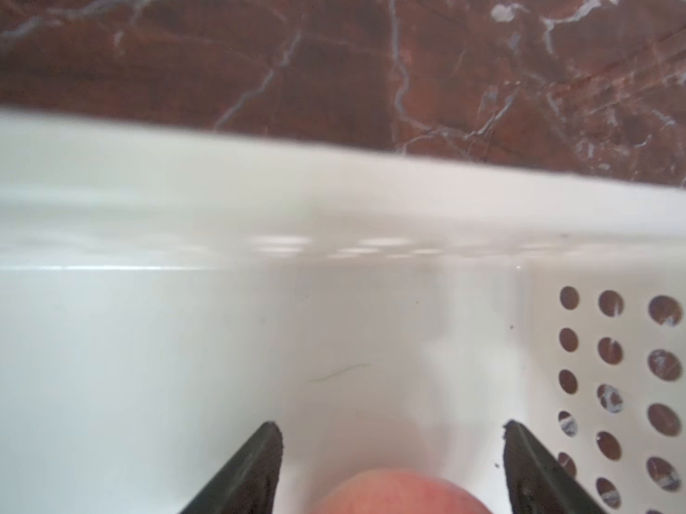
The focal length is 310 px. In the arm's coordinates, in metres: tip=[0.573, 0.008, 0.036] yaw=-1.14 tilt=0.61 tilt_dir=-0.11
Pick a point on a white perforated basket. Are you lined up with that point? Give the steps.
White perforated basket: at (198, 285)
Going straight down, the gripper lands at: (376, 412)
Gap right in the picture ≈ -0.056 m
Gap up in the picture ≈ 0.042 m
Picture right, in the arm's axes = (cos(yaw), sin(yaw)) = (cos(-1.14), sin(-1.14)) = (0.418, -0.909)
Picture up, in the arm's axes = (-sin(yaw), cos(yaw)) = (0.909, 0.418)
Move = gap right × picture right + gap up × picture up = -0.056 × (0.418, -0.909) + 0.042 × (0.909, 0.418) = (0.015, 0.068) m
New position = tip + move = (0.573, 0.008) + (0.015, 0.068) = (0.588, 0.076) m
Distance to move = √(0.015² + 0.068²) = 0.070 m
Lined up (within 0.02 m)? 0.070 ≥ 0.02, so no
